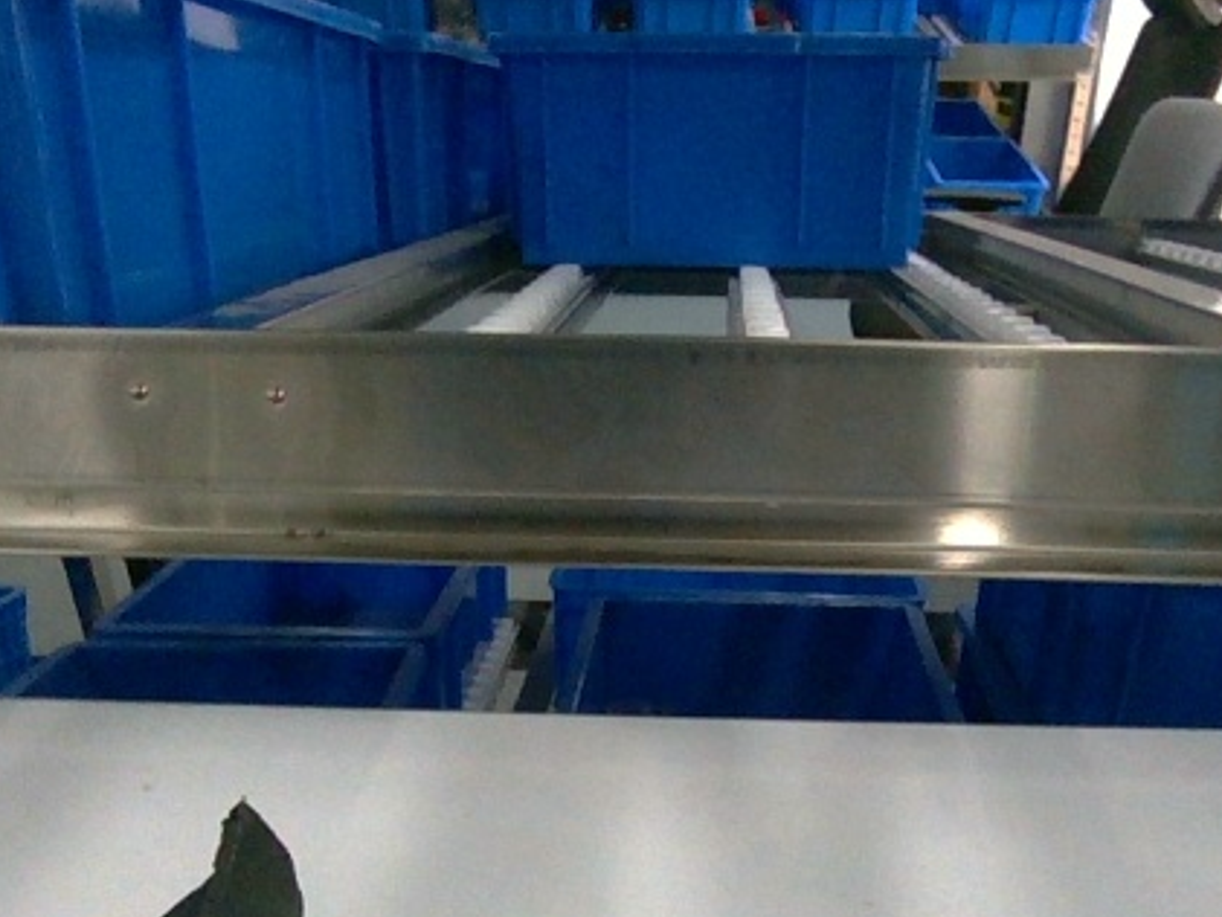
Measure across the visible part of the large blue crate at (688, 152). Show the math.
Real span ≈ 30.7 cm
Edges: (518, 152), (921, 152)
Apparent span = 921 - 518 = 403 px
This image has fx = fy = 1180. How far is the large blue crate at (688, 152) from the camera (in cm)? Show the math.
Distance from the camera = focal length × real span / apparent span = 1180 × 30.7 / 403 = 89.9 cm
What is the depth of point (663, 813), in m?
0.505
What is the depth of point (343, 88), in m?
0.783
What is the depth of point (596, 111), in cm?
88.1
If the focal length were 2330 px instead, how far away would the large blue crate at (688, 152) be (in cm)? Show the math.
Distance from the camera = focal length × real span / apparent span = 2330 × 30.7 / 403 = 177.5 cm
